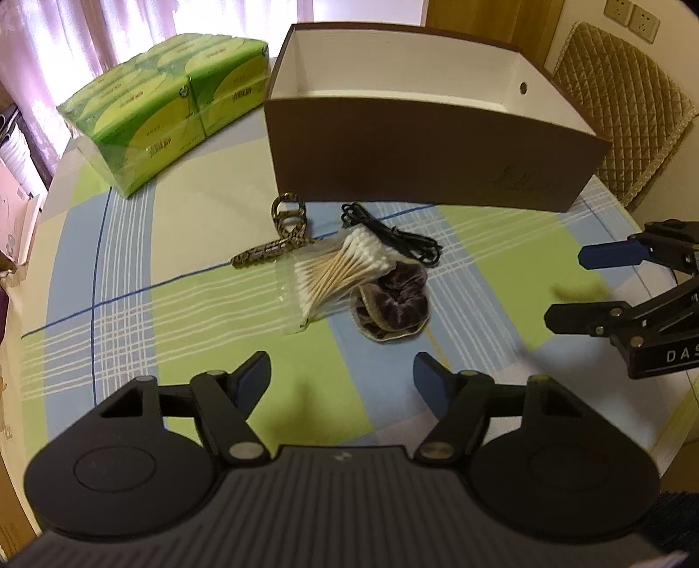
Q: Between the leopard-print hair clip at [280, 236] and the dark velvet scrunchie at [396, 302], which is further from where the shot was taken?
A: The leopard-print hair clip
Q: narrower than 3.8 cm, the dark velvet scrunchie at [396, 302]?
A: Nope
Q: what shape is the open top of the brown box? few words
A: Roughly rectangular
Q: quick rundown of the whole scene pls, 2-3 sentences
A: A table with a checked green, blue and white cloth holds a few small items grouped in the middle, with a brown open-top box behind them and green plastic-wrapped packs at the back left. A black gripper is open at the bottom of the frame, and another black gripper or arm reaches in from the right.
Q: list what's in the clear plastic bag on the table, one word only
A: Swabs
